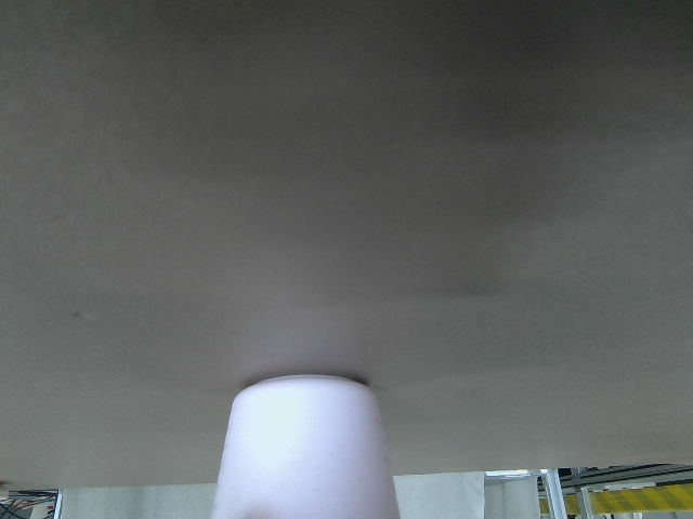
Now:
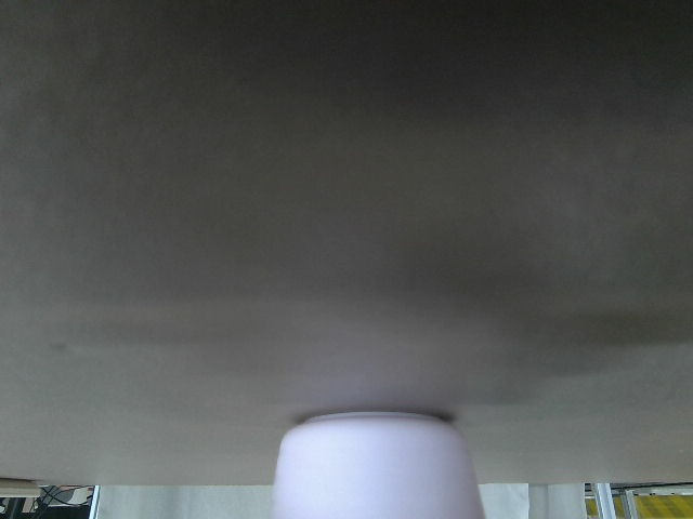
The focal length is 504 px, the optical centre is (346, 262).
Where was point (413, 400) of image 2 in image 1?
[328, 360]
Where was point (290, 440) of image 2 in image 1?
[239, 399]
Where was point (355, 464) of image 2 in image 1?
[286, 410]
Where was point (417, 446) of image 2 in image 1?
[334, 397]
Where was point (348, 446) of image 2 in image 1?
[281, 398]
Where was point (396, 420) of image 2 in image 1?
[319, 378]
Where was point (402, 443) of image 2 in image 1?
[322, 395]
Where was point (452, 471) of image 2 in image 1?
[360, 416]
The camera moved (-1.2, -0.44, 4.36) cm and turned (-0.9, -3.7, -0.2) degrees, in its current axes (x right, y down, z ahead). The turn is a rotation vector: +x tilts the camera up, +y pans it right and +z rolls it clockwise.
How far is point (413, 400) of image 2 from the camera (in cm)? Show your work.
In image 1: (328, 360)
Lens distortion: small
Without the rotation = (328, 360) rotated by (0.9, 3.7, 0.2) degrees = (360, 352)
Shift in x = 360 - 413 = -53 px
Pixels from centre = 360 - 346 = 14 px
Depth = (focal length * move right - pixels from centre * move ahead) / shift = (504 * (-1.2) - 14 * 4.36) / (-53) = (-604.8 - 61.04) / (-53) = -665.84 / (-53) = 12.6 cm
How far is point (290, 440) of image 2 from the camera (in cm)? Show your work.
In image 1: (239, 399)
Lens distortion: small
Without the rotation = (239, 399) rotated by (0.9, 3.7, 0.2) degrees = (273, 389)
Shift in y = 389 - 440 = -51 px
Pixels from centre = 389 - 262 = 127 px
Depth = (focal length * move down - pixels from centre * move ahead) / shift = (504 * (-0.44) - 127 * 4.36) / (-51) = (-221.76 - 553.72) / (-51) = -775.48 / (-51) = 15.2 cm
